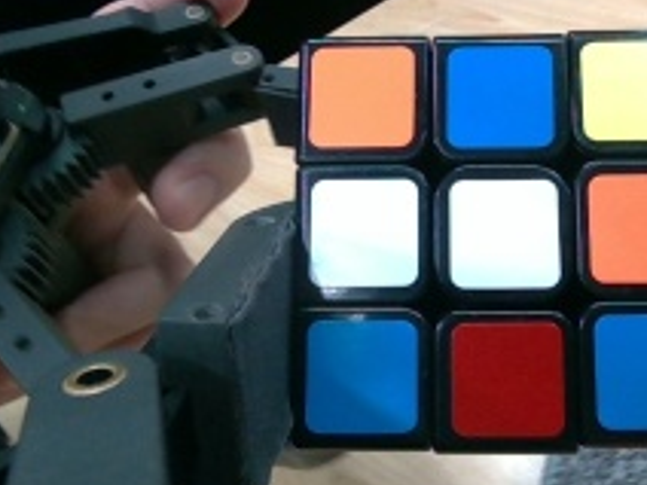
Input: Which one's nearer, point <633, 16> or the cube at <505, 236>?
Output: The cube at <505, 236>
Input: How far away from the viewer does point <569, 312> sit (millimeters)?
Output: About 82 millimeters
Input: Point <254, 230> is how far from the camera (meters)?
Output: About 0.090 meters
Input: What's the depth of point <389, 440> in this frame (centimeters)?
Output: About 8.2 centimeters
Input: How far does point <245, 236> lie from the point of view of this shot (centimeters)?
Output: About 8.9 centimeters
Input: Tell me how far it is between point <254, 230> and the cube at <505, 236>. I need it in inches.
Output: About 1.3 inches
